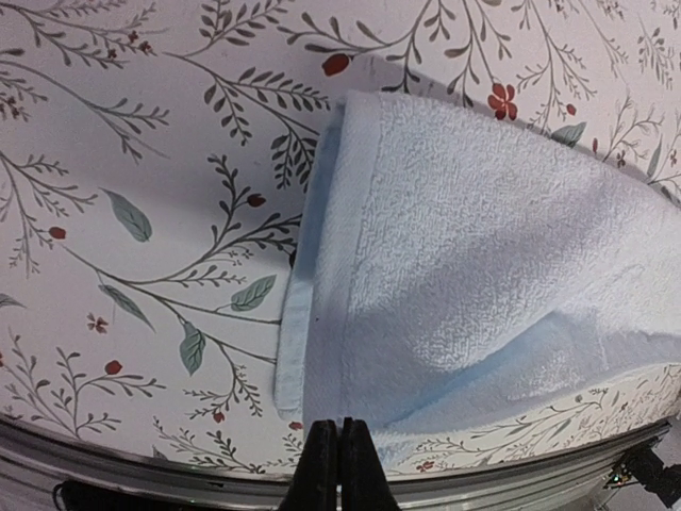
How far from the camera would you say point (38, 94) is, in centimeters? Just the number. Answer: 9.8
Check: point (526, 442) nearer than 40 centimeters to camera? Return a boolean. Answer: True
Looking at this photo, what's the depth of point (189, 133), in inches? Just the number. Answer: 4.8
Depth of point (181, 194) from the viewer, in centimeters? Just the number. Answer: 12.9
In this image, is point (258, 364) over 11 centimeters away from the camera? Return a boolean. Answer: True
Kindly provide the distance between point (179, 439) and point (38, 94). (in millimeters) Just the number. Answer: 185
